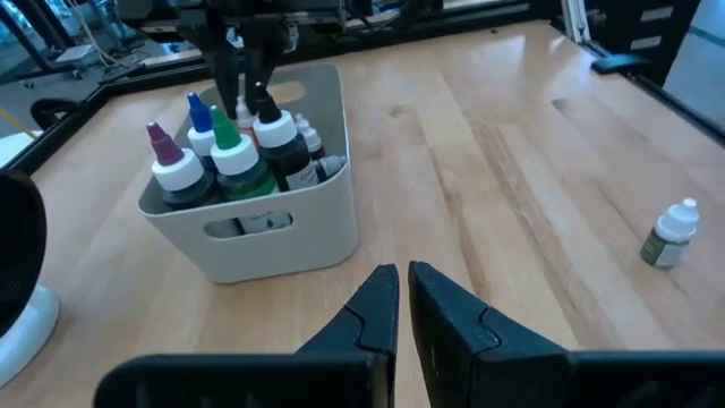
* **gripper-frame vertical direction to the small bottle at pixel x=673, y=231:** Down
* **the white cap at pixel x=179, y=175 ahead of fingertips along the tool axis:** 4.8 inches
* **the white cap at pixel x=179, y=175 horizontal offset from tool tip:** Left 4.9 inches
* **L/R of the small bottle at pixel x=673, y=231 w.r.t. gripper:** Right
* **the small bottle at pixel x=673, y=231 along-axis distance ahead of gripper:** 4.0 inches
